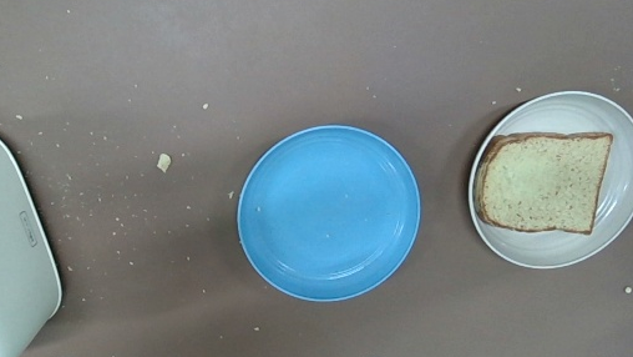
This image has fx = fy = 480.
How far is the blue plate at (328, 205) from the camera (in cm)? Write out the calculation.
Actual span ≈ 19.8 cm
Edge pixels: (238, 213), (419, 213)
Span in the image = 419 - 238 = 181 px
Distance = focal length · actual span / span in the image = 480 · 19.8 / 181 = 52.5 cm
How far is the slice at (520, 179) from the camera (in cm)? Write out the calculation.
Actual span ≈ 13.8 cm
Edge pixels: (476, 178), (601, 183)
Span in the image = √((601 - 476)² + (183 - 178)²) = 125 px
Distance = focal length · actual span / span in the image = 480 · 13.8 / 125 = 53.0 cm
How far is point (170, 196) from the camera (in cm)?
53.3
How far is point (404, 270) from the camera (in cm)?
56.5
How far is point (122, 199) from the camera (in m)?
0.532
